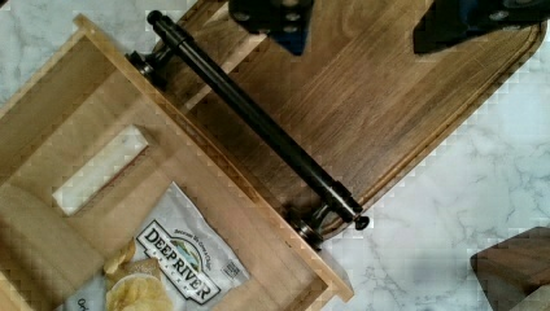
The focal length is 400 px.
Input: How far is the surface at [217, 200] from where the picture was taken in m?
Output: Approximately 0.44 m.
Input: How far does the camera sit from the surface at [375, 218] in m?
Output: Approximately 0.45 m.
Input: So is the surface at [489, 180] further from the camera than 1 m, would you say? Answer yes or no.
Output: No.
Input: depth from camera for the surface at [466, 143]
Report lengths in m.
Output: Approximately 0.45 m.
Input: Report the depth value at the surface at [311, 280]. Report lengths in m.
Output: Approximately 0.42 m.
Input: The surface at [375, 218] and the surface at [374, 154]: distance in m?
Output: Approximately 0.07 m.
Input: Can you tell how far the surface at [283, 192] is from the camera in m?
Output: Approximately 0.45 m.
Input: Give me the depth of the surface at [374, 154]. Report lengths in m.
Output: Approximately 0.44 m.
